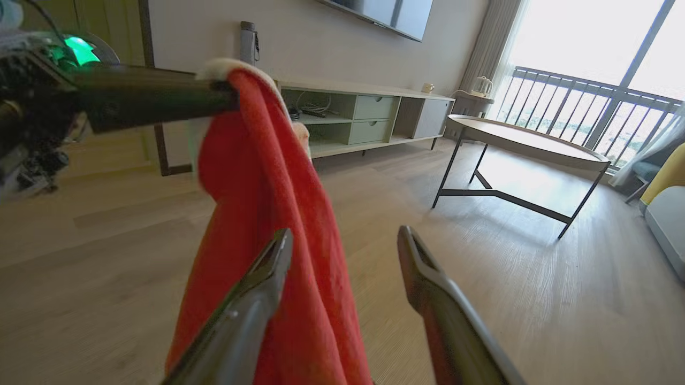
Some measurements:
- Measure how far pixel (443, 236) and pixel (128, 163) are from each other.
(a) 0.94m (b) 0.55m (c) 1.60m
- c
- Measure how far pixel (128, 298) and pixel (394, 183) are from each other.
(a) 1.38m (b) 0.45m (c) 2.42m (d) 0.78m
- a
- Measure how far pixel (504, 38) and pixel (497, 235) are from each other.
(a) 1.41m (b) 0.78m (c) 2.54m (d) 4.60m
- c
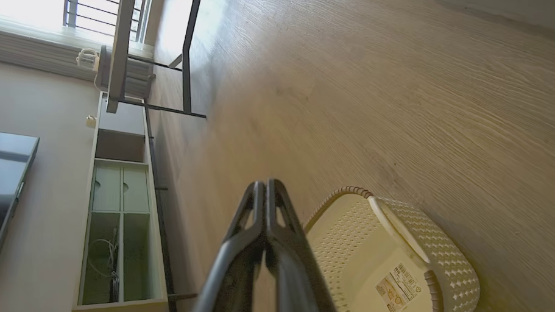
- Measure how far pixel (491, 161) and pixel (233, 22) are from each other.
(a) 1.51m (b) 0.95m
- a
- Measure how far pixel (44, 2) and pixel (176, 228) are from each other.
(a) 1.85m (b) 4.39m (c) 2.85m
- c
- Measure how far pixel (503, 226) and pixel (542, 253) are from each other.
(a) 0.05m (b) 0.10m
- a
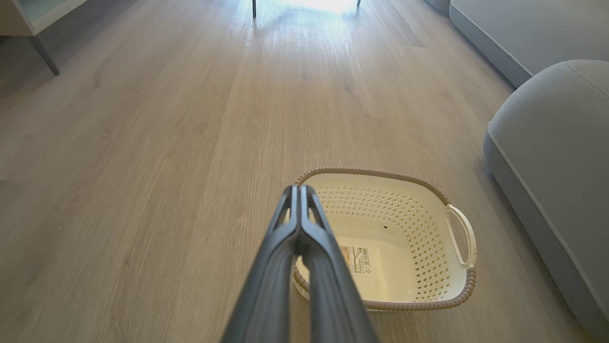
- Measure how far pixel (391, 282) and pixel (130, 143) are from each other.
(a) 1.14m (b) 0.48m (c) 0.74m
- c
- Measure how far pixel (416, 144) and pixel (438, 220) are from each other.
(a) 0.76m (b) 0.53m (c) 1.09m (d) 0.37m
- d
- Measure how far pixel (97, 140) and pixel (205, 121) are from each other.
(a) 0.50m (b) 0.17m (c) 0.29m
- c
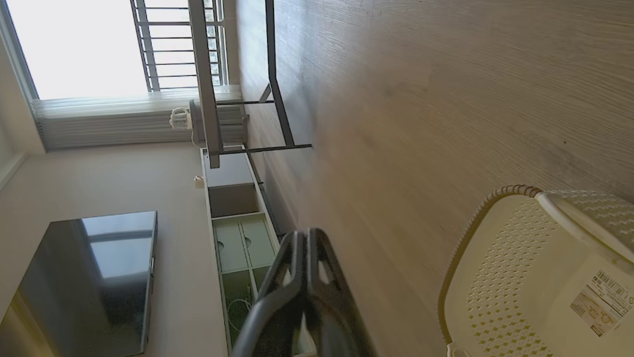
- Measure how far pixel (336, 217) and pixel (348, 83) are from each other.
(a) 1.25m (b) 2.71m (c) 0.58m (d) 5.88m
- c
- Measure how far pixel (559, 150) and pixel (25, 3) are from each other.
(a) 4.06m (b) 2.01m
- a
- Measure how far pixel (231, 123) and pixel (570, 94) are from each other.
(a) 4.99m (b) 3.10m
- b
